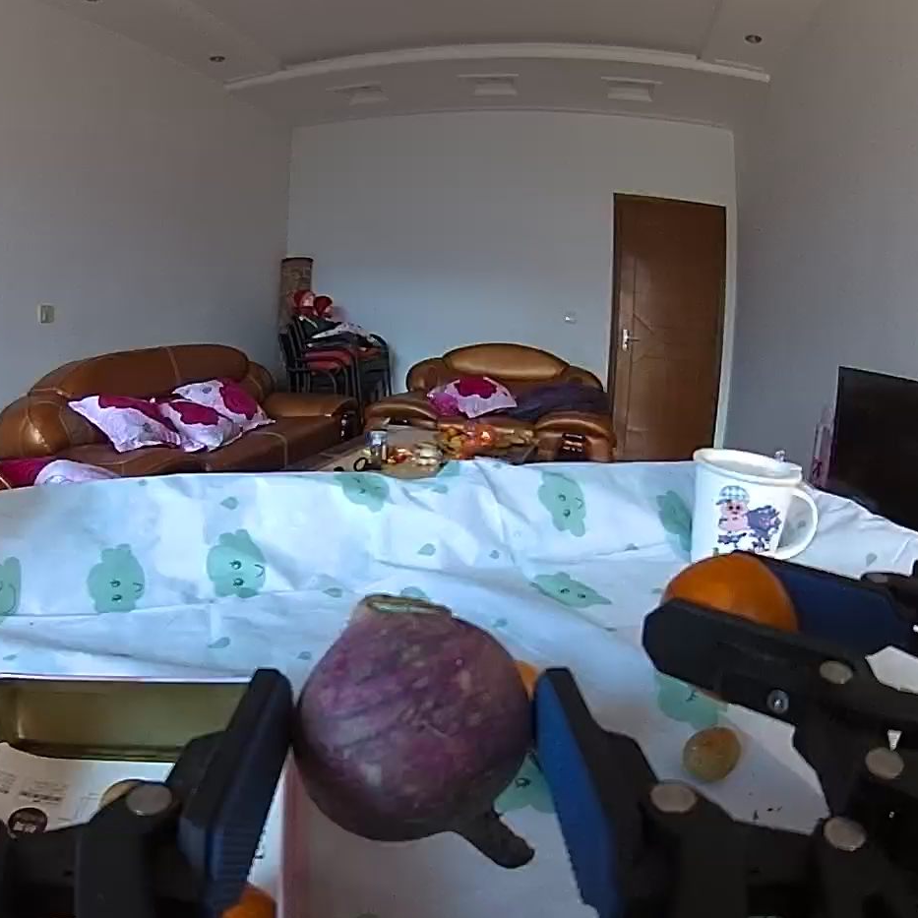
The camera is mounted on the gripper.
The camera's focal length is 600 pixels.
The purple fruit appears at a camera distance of 0.101m.
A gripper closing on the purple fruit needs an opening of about 0.044m.
